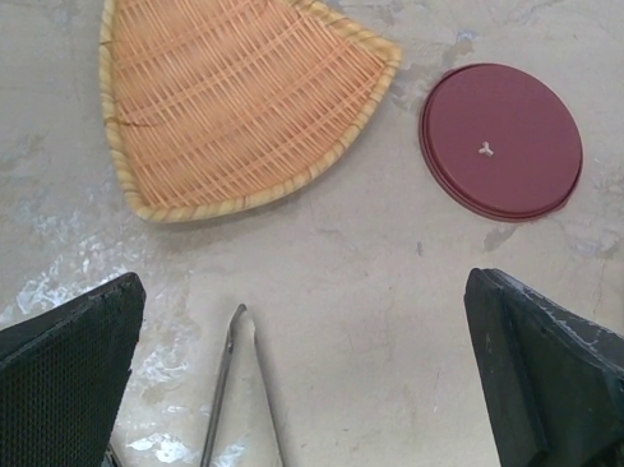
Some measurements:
> Turning the photo upside down by flipping it top to bottom, on which side would the loose lid at <500, 142> appear, right or left?
right
> With pixel x increasing to the right, is the image centre's x minus the loose lid at <500, 142>'s x-coordinate negative or positive?
negative
